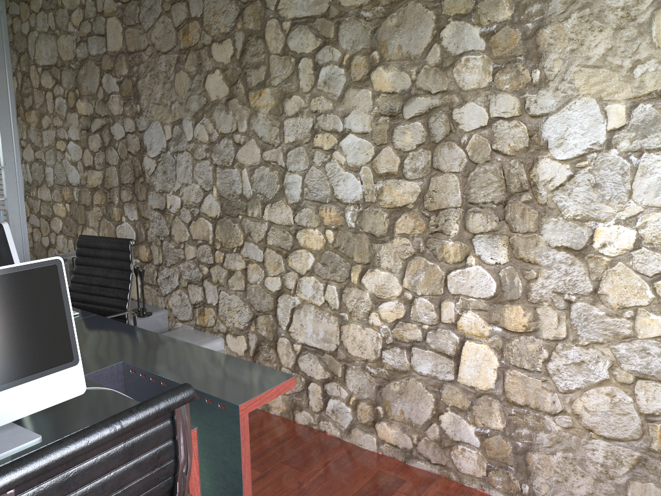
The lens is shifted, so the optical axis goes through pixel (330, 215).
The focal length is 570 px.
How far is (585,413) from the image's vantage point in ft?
7.18

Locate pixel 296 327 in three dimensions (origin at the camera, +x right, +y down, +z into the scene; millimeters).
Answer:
(-181, 592, 3049)

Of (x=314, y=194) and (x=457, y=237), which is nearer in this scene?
(x=457, y=237)

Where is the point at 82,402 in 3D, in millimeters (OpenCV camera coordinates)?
(-786, 591, 1809)

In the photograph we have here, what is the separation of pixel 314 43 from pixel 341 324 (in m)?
1.38

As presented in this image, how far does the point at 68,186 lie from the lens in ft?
14.1

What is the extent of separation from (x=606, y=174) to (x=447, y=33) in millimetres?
832

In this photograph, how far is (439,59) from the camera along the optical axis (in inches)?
93.3

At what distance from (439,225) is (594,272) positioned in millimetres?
640

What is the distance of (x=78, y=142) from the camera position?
4.14m

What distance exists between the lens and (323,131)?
278cm

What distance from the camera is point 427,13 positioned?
2374 mm

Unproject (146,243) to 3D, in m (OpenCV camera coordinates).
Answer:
(-1.21, 0.18, 3.78)

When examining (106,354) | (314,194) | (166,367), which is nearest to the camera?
(166,367)

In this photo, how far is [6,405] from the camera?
154 centimetres

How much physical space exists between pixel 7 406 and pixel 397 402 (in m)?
1.70

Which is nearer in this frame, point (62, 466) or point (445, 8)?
point (62, 466)

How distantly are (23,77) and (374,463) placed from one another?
3911 millimetres

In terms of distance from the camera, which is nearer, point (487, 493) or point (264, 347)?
point (487, 493)

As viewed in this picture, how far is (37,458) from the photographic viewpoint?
972 millimetres

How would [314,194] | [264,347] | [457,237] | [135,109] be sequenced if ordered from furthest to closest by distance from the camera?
[135,109] > [264,347] > [314,194] > [457,237]

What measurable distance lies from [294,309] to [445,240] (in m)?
0.98

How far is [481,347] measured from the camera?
94.6 inches
